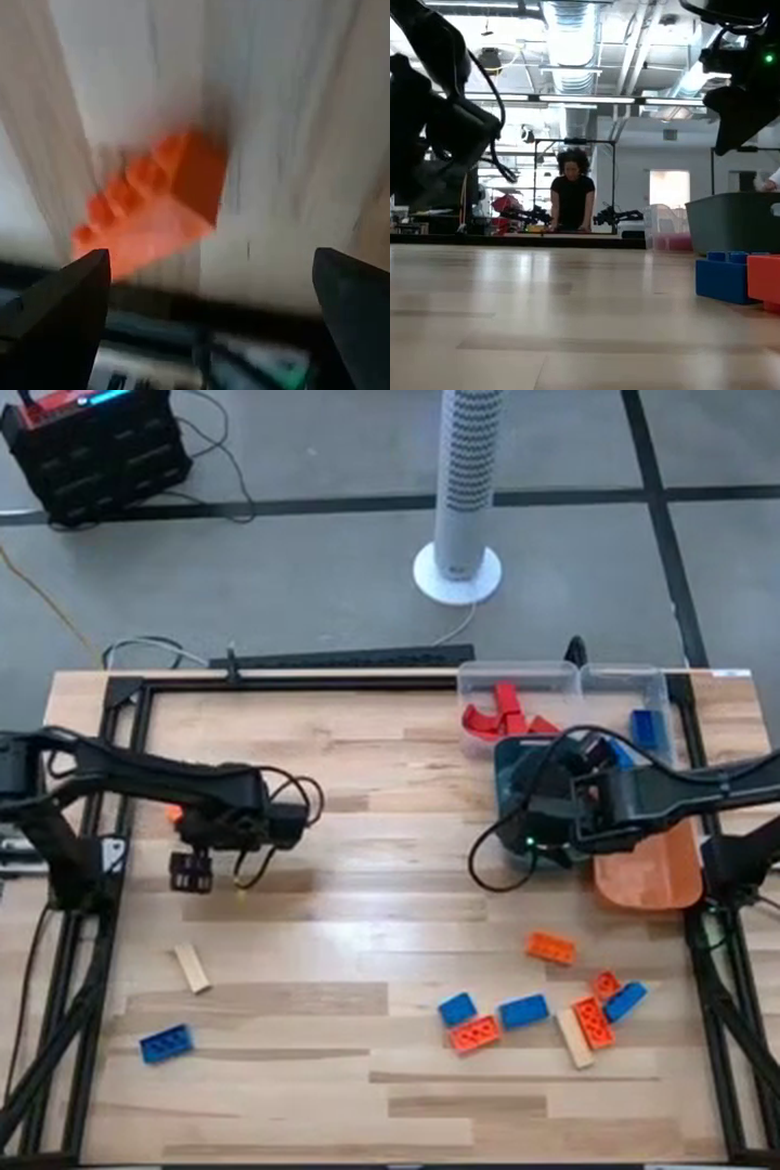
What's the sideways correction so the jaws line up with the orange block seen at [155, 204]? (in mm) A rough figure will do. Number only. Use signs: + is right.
-17
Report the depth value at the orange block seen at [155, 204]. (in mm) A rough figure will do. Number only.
124
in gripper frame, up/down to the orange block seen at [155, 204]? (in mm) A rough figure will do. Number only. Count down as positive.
-12
